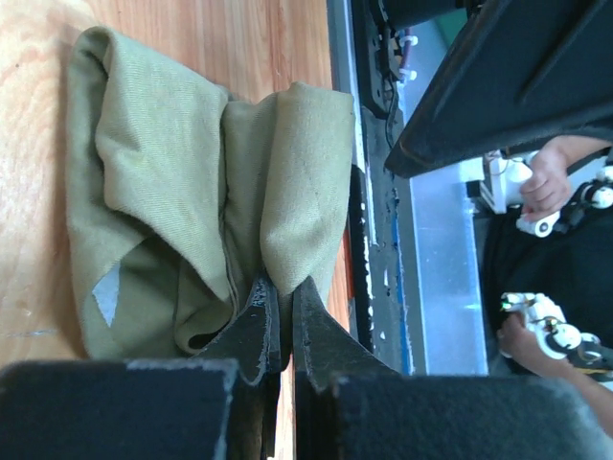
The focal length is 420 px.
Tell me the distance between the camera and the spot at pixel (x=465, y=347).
Approximately 56.4 cm.

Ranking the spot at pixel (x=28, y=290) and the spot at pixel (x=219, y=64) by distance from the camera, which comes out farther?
The spot at pixel (x=219, y=64).

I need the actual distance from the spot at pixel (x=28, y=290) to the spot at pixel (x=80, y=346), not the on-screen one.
Approximately 1.9 cm.

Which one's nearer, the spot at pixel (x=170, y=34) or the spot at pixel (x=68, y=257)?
The spot at pixel (x=68, y=257).

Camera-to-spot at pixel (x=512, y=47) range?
Approximately 12.3 cm.

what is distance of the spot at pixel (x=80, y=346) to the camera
Approximately 9.9 cm.

